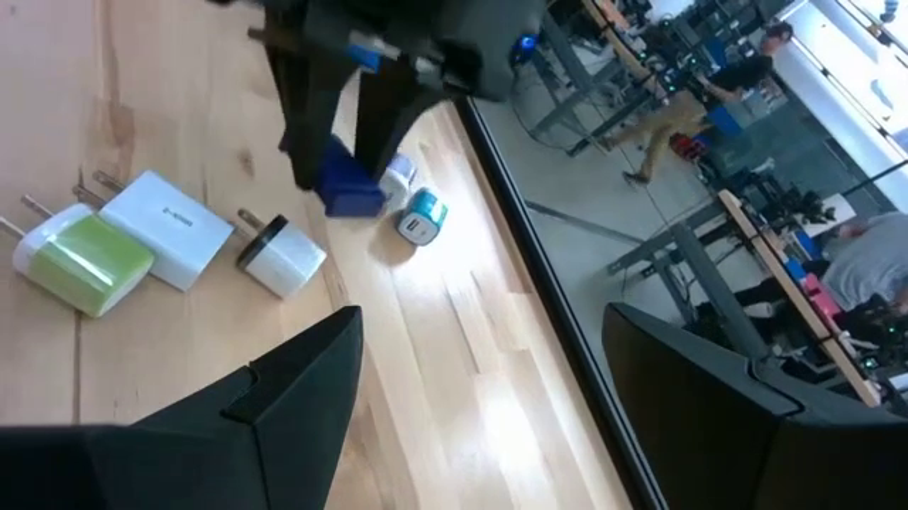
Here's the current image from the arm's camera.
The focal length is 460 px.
Q1. Euclidean distance, fingertips → the white plug at (281,257)? Measure in cm. Tell me briefly.
A1. About 16.1 centimetres straight-line.

Q2. For a student exercise: find the displacement, in the gripper frame, from the fingertips to the white charger at (152,211). Measure in cm. Reply in plain English.
A2. To get to the white charger at (152,211): 14.5 centimetres to the left, 0.0 centimetres up and 10.2 centimetres forward.

Q3. How far does the hand have to reach forward to get level with the green charger at (77,255)? Measure in cm. Tell me briefly.
A3. The green charger at (77,255) is 6.3 centimetres ahead.

Q4. By how much, and which way, is the green charger at (77,255) off to the side of the gripper? Measure in cm. Tell me briefly.
A4. Close to 15.1 centimetres to the left.

